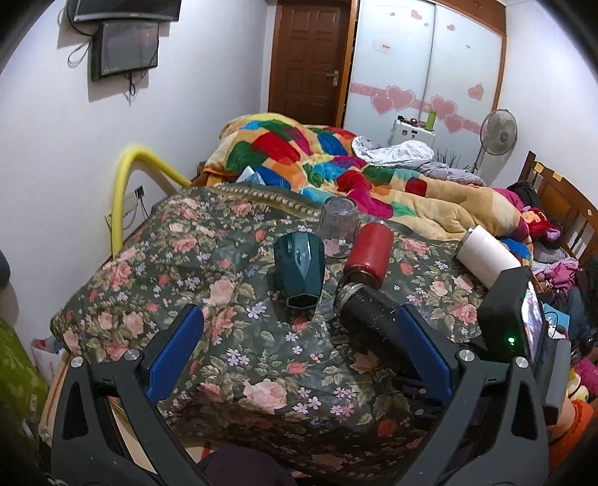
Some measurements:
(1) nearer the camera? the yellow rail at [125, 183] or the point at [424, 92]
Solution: That would be the yellow rail at [125, 183].
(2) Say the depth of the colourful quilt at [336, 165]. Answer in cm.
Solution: 87.3 centimeters from the camera.
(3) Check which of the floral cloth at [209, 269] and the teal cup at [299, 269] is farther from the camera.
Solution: Farther: the floral cloth
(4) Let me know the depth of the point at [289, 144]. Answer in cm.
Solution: About 78.4 centimeters.
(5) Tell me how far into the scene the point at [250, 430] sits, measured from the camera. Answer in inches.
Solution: The depth is 9.0 inches.
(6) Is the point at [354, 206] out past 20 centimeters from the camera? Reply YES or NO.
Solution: YES
